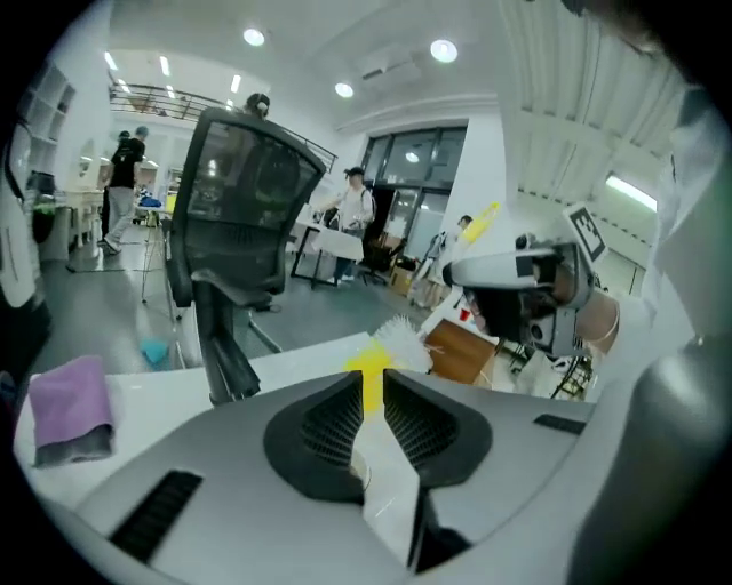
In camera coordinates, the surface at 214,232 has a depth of 46 centimetres.
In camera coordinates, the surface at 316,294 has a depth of 204 centimetres.
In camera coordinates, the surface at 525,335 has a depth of 15 centimetres.
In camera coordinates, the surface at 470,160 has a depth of 296 centimetres.
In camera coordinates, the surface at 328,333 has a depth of 136 centimetres.
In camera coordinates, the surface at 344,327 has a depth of 154 centimetres.
